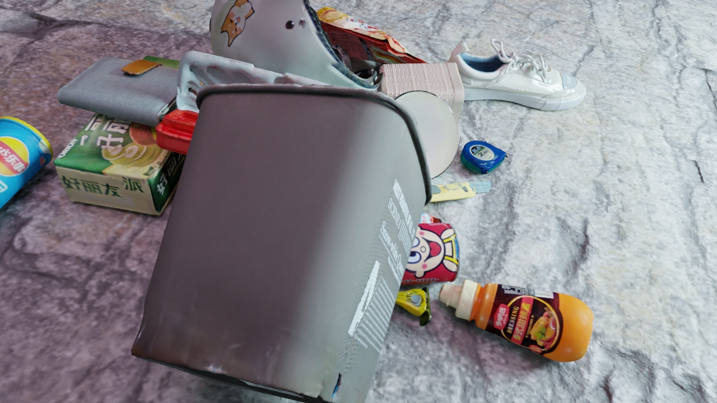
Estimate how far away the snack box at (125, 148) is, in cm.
65.6
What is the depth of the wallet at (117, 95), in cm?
63.1
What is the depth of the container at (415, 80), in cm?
74.4
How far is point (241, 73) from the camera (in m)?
0.528
